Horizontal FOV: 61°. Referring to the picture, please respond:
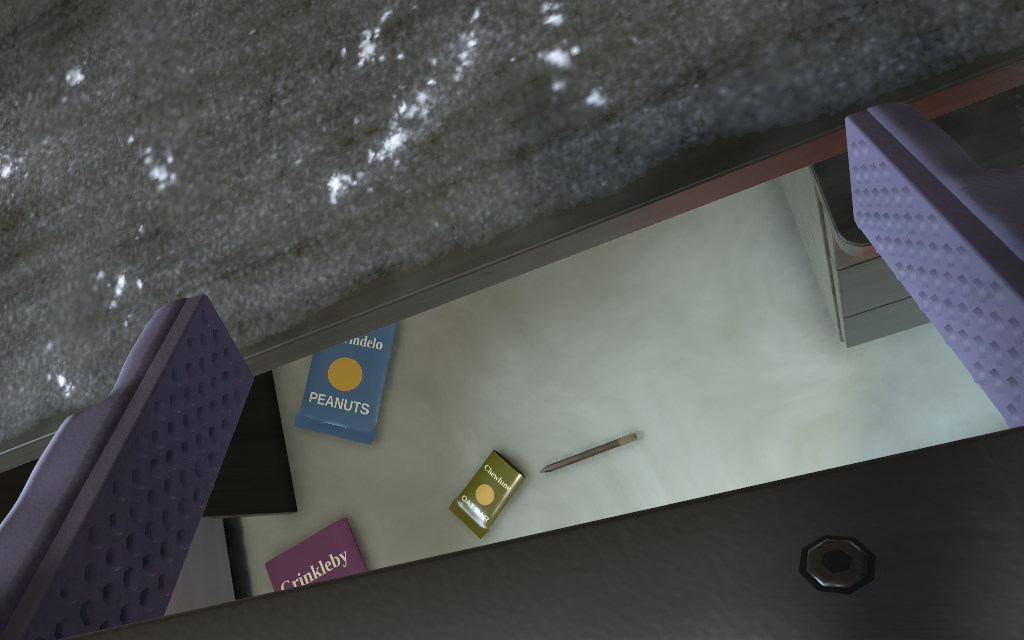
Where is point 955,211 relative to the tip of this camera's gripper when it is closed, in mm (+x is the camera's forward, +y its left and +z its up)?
(-44, -53, 2)

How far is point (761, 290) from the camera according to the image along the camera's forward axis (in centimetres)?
104.9

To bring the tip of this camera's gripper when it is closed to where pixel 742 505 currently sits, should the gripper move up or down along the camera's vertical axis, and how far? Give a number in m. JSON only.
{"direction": "down", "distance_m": 0.024}

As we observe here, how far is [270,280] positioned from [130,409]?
255 millimetres

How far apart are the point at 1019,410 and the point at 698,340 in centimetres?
98.2

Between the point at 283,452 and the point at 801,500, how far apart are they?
124.7 centimetres

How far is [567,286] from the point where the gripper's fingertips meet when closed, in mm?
993

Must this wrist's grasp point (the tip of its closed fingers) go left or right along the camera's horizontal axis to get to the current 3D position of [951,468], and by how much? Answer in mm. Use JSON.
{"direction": "right", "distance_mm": 28}

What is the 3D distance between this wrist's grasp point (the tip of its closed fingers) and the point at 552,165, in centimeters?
19.1

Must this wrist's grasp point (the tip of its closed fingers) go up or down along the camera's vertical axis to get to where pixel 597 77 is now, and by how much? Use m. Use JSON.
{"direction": "up", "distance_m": 0.082}

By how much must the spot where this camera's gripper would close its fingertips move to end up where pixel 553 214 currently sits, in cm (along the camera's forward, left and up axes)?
(18.0, -1.4, 2.9)

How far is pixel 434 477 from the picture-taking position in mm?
1165

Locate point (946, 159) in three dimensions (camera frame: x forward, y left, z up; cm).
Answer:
(11.9, -5.9, 2.2)

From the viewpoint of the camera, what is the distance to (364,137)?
14.61 inches

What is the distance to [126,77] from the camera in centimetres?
43.0

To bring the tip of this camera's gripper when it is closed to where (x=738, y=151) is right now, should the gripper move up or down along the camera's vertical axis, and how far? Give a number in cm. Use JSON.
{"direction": "up", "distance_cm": 4.9}

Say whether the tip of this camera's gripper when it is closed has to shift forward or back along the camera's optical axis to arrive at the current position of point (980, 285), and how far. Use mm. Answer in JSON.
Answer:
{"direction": "back", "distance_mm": 51}

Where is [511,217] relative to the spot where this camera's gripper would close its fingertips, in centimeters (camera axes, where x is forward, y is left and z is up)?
(18.7, 0.2, 2.9)

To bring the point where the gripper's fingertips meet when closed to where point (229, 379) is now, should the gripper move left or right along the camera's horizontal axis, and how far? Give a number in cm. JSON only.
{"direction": "left", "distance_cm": 5.2}

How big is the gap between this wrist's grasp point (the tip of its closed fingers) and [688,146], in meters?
0.184
